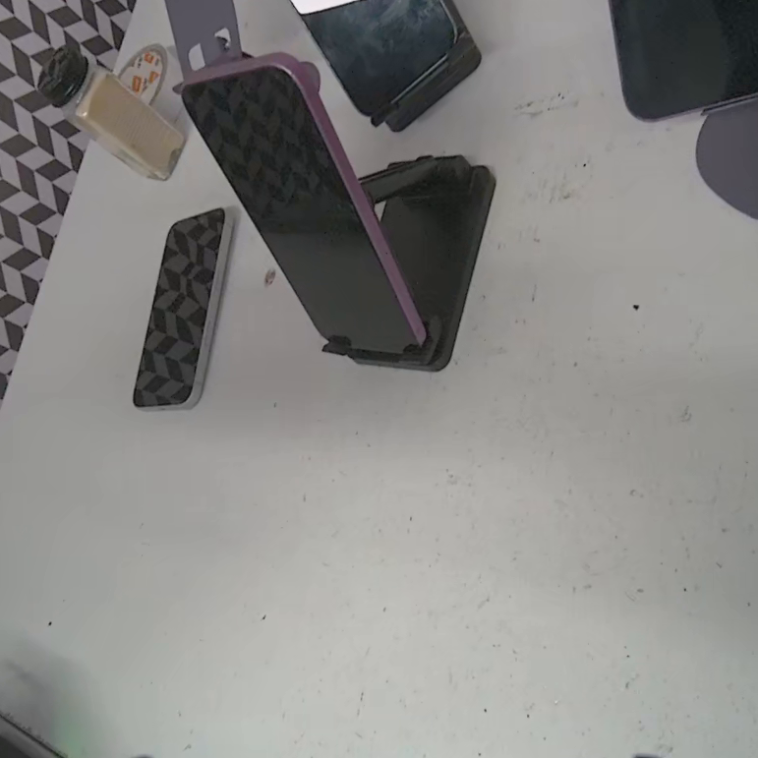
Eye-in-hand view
The length of the purple phone at (255, 106) is what?
15.3cm
Can you tell me which is farther away, the bottle or the purple phone at (255, 106)?
The bottle
Next, the distance between the purple phone at (255, 106) and the bottle at (78, 86).
32.2cm
